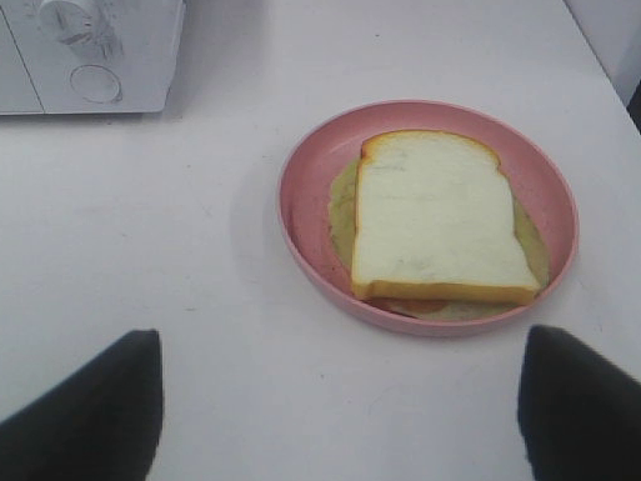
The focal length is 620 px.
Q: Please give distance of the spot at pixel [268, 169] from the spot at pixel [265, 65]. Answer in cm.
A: ~13.6 cm
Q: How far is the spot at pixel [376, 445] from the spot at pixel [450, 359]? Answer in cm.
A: ~7.3 cm
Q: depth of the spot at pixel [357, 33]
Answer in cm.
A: ~61.2 cm
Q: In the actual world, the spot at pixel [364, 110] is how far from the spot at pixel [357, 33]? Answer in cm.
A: ~15.9 cm
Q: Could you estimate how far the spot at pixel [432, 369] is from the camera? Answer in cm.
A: ~38.8 cm
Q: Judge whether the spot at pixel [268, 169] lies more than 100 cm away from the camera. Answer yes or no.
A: No
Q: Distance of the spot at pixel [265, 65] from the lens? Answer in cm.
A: ~57.6 cm
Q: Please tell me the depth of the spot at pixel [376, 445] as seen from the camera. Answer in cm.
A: ~35.9 cm
